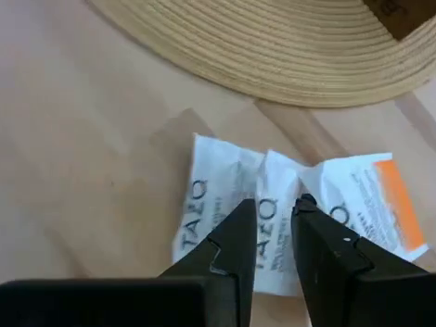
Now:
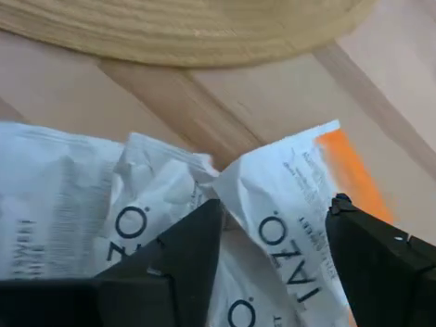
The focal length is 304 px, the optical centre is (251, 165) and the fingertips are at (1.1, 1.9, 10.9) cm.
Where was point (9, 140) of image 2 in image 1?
[212, 149]
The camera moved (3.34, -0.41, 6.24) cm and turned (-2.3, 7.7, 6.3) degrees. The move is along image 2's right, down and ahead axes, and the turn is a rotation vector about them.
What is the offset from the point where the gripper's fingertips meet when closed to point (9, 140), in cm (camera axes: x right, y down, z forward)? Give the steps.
Same point in image 1: (212, 149)
Lens distortion: small
Corrected for the turn = (212, 149) rotated by (2.3, -7.7, -6.3) degrees = (167, 143)
Parallax in x = 167 - 9 = 158 px
Pixels from centre = 167 - 251 = -84 px
Depth = (focal length * move right - pixels from centre * move ahead) / parallax = (304 * 3.34 - (-84) * 6.24) / 158 = (1015.36 - (-524.16)) / 158 = 1539.52 / 158 = 9.7 cm
Right of the camera = (x - centre x) * depth / focal length = (9 - 251) * 9.7 / 304 = -7.7 cm
Down from the camera = (y - centre y) * depth / focal length = (140 - 165) * 9.7 / 304 = -0.8 cm
From the fingertips = (right, down, depth) - fingertips = (-7.7, -0.8, 9.7) - (1.1, 1.9, 10.9) = (-8.8, -2.7, -1.2) cm
Would the fingertips close on that exact spot? no
